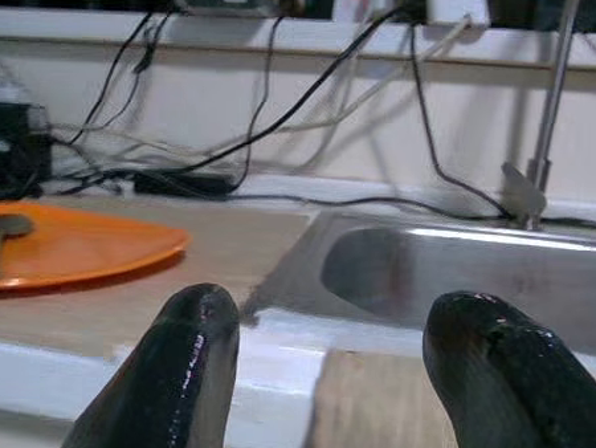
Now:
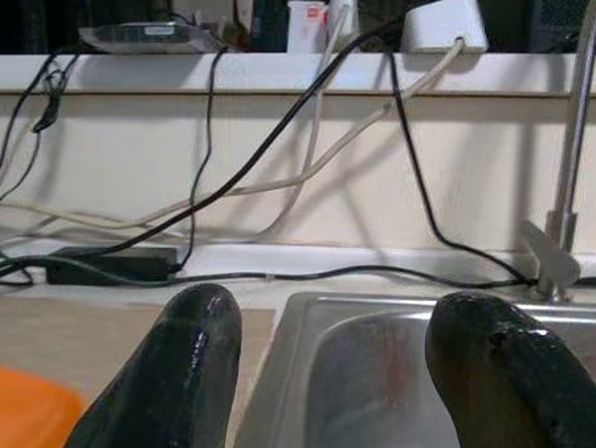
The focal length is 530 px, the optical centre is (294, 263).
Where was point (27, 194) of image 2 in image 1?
[122, 123]
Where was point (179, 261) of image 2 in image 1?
[234, 184]
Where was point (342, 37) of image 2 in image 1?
[376, 11]
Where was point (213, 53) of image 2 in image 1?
[274, 18]
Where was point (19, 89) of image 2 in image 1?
[121, 40]
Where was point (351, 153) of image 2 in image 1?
[377, 105]
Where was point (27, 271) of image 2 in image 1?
[121, 180]
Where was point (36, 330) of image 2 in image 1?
[137, 214]
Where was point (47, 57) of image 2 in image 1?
[144, 16]
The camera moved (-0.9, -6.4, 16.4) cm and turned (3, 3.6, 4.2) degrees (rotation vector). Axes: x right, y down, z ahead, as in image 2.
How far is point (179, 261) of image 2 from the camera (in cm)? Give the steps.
In image 1: (234, 184)
Lens distortion: small
Without the rotation = (234, 184) rotated by (-3, -3.6, -4.2) degrees = (196, 217)
Shift in y = 217 - 261 = -44 px
Pixels from centre = 217 - 263 = -46 px
Depth = (focal length * move down - pixels from centre * move ahead) / shift = (530 * (-6.4) - (-46) * 16.4) / (-44) = (-3392 - (-754.4)) / (-44) = -2637.6 / (-44) = 59.9 cm
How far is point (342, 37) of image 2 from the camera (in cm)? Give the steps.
In image 1: (376, 11)
Lens distortion: small
Without the rotation = (376, 11) rotated by (-3, -3.6, -4.2) degrees = (324, 42)
Shift in x = 324 - 342 = -18 px
Pixels from centre = 324 - 294 = 30 px
Depth = (focal length * move right - pixels from centre * move ahead) / shift = (530 * (-0.9) - 30 * 16.4) / (-18) = (-477 - 492) / (-18) = -969 / (-18) = 53.8 cm
